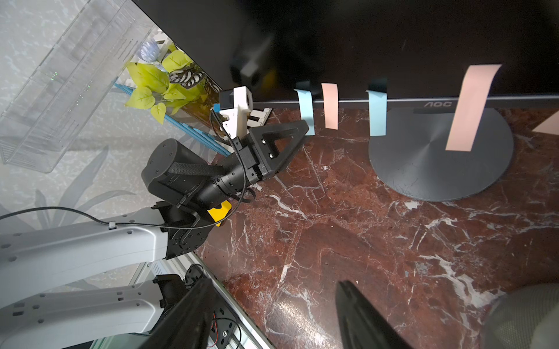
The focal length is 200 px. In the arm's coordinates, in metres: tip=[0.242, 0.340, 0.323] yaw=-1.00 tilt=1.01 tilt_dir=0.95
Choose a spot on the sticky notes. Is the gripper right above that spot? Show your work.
Sticky notes: pixel (329, 109)
Where the gripper would land: (366, 280)
Offset right in the picture ≈ 0.013 m (measured in the arm's xy plane; from this camera angle, the point appears left of the landing spot)
Offset up in the picture ≈ 0.205 m
Picture right, in the arm's axes = (cos(yaw), sin(yaw)) = (cos(-1.00), sin(-1.00)) = (0.540, -0.841)
Picture up, in the arm's axes = (-sin(yaw), cos(yaw)) = (0.841, 0.540)
Move = offset right × picture right + offset up × picture up = 0.013 × (0.540, -0.841) + 0.205 × (0.841, 0.540) = (0.179, 0.100) m
Target = tip + move = (0.242, 0.340) + (0.179, 0.100) = (0.421, 0.440) m
Distance to move = √(0.179² + 0.100²) = 0.205 m
Lined up (within 0.02 m)? 0.205 ≥ 0.02, so no
